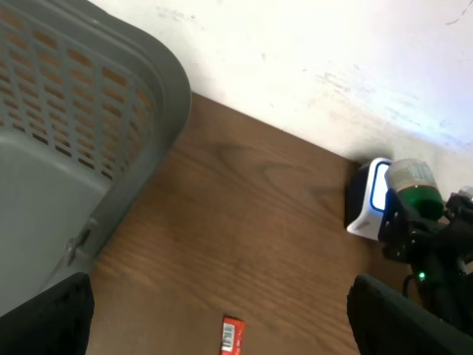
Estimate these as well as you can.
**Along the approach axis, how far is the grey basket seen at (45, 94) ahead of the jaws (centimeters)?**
30.9

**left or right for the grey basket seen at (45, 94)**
left

